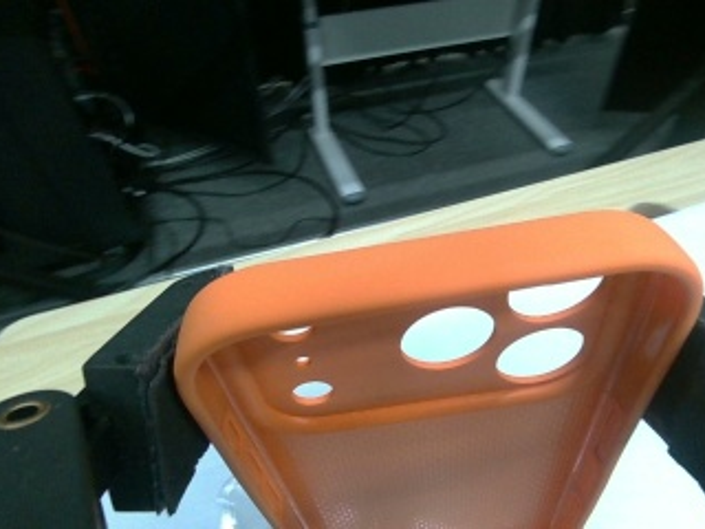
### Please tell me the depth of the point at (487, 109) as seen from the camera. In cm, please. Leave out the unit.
174

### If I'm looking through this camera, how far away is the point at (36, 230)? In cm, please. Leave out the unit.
115

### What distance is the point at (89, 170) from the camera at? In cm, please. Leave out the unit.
112

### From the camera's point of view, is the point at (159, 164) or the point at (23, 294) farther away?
point at (159, 164)

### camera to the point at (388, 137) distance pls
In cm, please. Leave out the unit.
164

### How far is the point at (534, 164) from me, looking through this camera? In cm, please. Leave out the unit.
152

